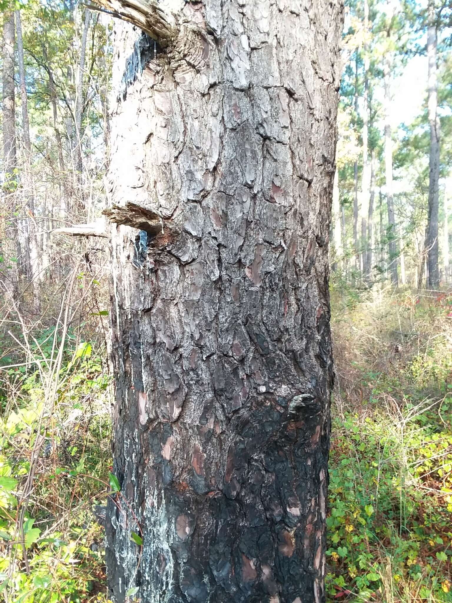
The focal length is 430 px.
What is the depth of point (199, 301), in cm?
77.9
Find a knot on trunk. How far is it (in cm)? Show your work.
Location: (139, 218)
Edge pixels: (104, 209), (174, 228)
Size in the image = √((174 − 104)² + (228 − 209)²) = 73 px
True size ≈ 11.9 cm
Distance = focal length × true size / size in the image = 430 × 11.9 / 73 = 70.1 cm
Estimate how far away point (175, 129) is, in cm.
78.0
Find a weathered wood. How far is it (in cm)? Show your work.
Location: (82, 230)
Edge pixels: (50, 231), (105, 228)
Size in the image = √((105 − 50)² + (231 − 228)²) = 55 px
True size ≈ 12.0 cm
Distance = focal length × true size / size in the image = 430 × 12.0 / 55 = 93.8 cm
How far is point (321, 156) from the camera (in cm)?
84.6
